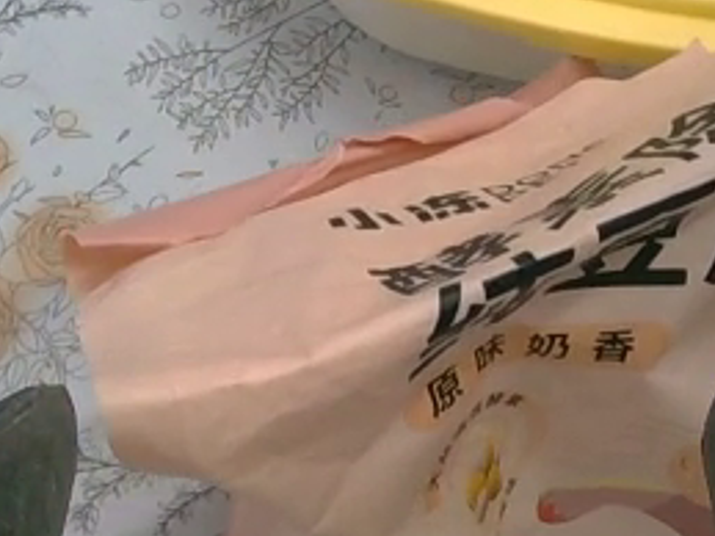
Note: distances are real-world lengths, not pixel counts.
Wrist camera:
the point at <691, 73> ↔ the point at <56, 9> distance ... 24.8 centimetres
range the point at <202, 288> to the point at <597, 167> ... 7.5 centimetres
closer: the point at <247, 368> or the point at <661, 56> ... the point at <247, 368>
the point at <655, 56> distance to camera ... 30.3 centimetres
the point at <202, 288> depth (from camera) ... 19.2 centimetres
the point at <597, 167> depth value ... 19.8 centimetres
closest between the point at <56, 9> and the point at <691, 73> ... the point at <691, 73>
